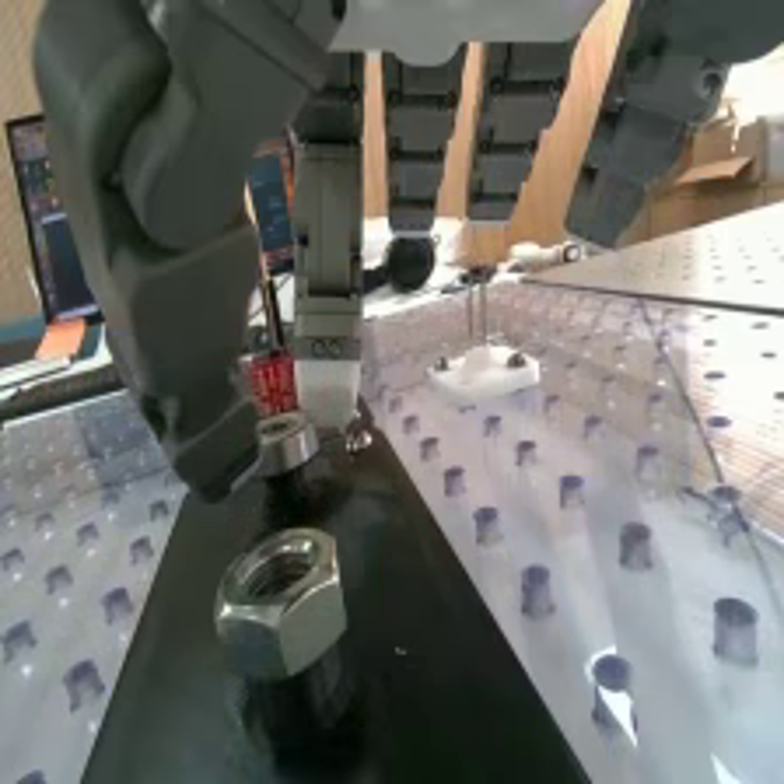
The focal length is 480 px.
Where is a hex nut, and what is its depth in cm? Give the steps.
Position in the image: (281, 603)
Opposite edges: (216, 614), (341, 596)
Size in pixels = √((341 − 216)² + (614 − 596)²) = 126 px
Actual size ≈ 1.8 cm
Distance = focal length × actual size / size in pixels = 480 × 1.8 / 126 = 6.9 cm
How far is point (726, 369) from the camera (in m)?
0.171
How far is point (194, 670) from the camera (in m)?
0.087
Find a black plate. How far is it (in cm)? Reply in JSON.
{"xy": [404, 701], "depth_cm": 7.3}
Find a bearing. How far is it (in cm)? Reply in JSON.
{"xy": [292, 446], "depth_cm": 13.4}
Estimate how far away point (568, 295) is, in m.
0.337
